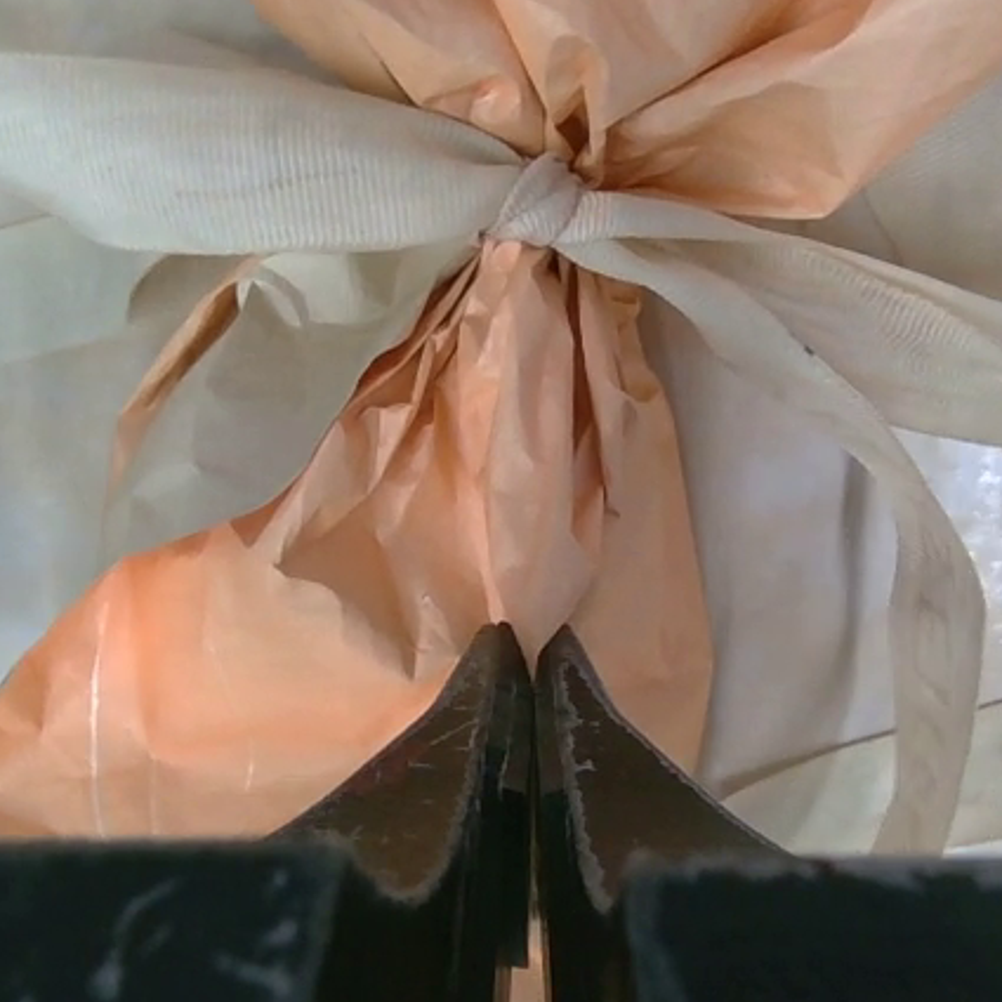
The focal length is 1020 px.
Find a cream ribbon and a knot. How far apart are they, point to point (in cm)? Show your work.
Cream ribbon: at (213, 154), depth ~ 12.9 cm
Knot: at (545, 194), depth ~ 13.1 cm
Gap in the image plane ~ 4.3 cm
Depth gap = 13.1 - 12.9 = 0.2 cm
Straight-line distance = sqrt(gap in the image plane**2 + depth gap**2) = sqrt(4.3**2 + 0.2**2) = 4.3 cm
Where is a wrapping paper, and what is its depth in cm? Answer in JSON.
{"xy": [253, 649], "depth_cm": 15.6}
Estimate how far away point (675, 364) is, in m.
0.178
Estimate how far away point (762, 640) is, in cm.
19.2
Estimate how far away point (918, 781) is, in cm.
18.5
